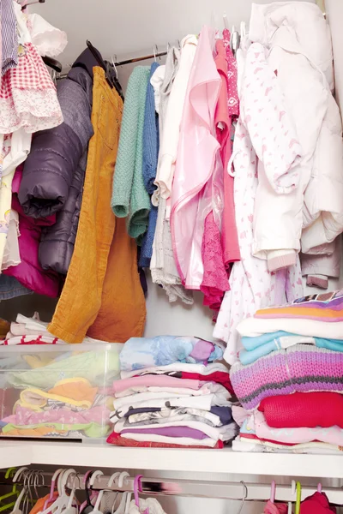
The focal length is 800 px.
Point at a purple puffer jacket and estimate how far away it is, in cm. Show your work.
Pixel: (60, 169)
Edges: (46, 270), (84, 52)
Apparent size = √((84 - 46)² + (270 - 52)²) = 221 px
Real size ≈ 42.4 cm
Depth = focal length · real size / apparent size = 800 · 42.4 / 221 = 153.5 cm
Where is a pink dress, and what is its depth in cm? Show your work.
Pixel: (213, 227)
Edges: (213, 309), (220, 39)
Apparent size = √((220 - 213)² + (309 - 39)²) = 270 px
Real size ≈ 51.0 cm
Depth = focal length · real size / apparent size = 800 · 51.0 / 270 = 151.1 cm
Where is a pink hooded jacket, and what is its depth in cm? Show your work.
Pixel: (194, 163)
Edges: (186, 286), (207, 26)
Apparent size = √((207 - 186)² + (286 - 26)²) = 261 px
Real size ≈ 50.0 cm
Depth = focal length · real size / apparent size = 800 · 50.0 / 261 = 153.3 cm
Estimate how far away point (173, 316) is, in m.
1.81
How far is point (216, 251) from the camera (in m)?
1.50
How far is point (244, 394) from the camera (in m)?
1.33
